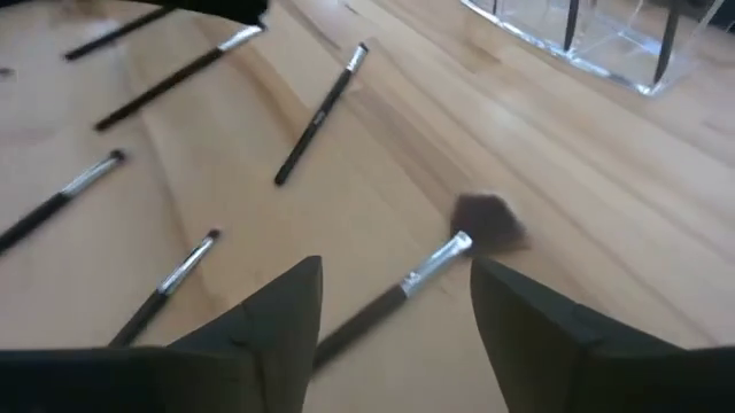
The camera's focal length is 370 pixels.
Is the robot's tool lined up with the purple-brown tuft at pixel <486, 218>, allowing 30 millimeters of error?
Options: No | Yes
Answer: No
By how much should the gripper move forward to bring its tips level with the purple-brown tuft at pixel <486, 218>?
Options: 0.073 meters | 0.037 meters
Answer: 0.073 meters
